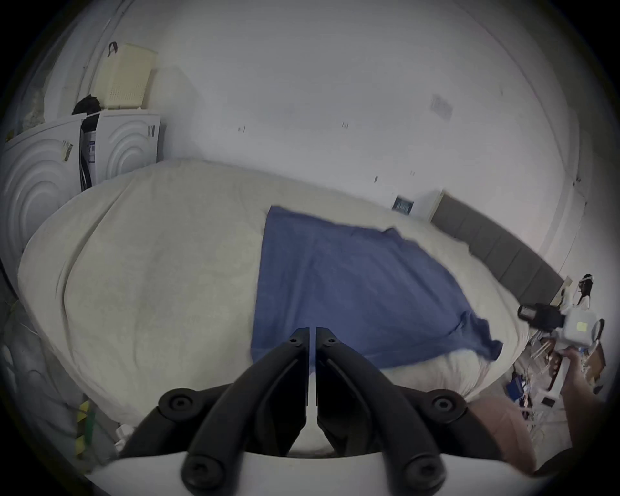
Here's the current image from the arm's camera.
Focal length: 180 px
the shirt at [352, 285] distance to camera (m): 0.394
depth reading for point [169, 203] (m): 0.434
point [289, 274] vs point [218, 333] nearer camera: point [218, 333]
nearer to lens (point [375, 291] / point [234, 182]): point [375, 291]
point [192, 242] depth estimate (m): 0.344
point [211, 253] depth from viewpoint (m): 0.340
